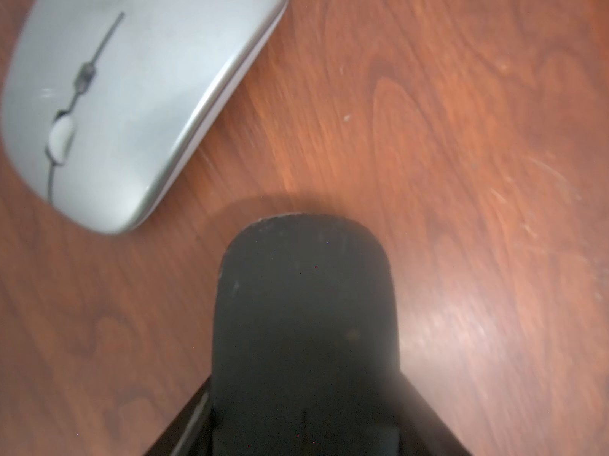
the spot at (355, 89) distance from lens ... 9 centimeters
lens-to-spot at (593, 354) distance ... 10 centimeters
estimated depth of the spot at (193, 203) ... 10 centimeters
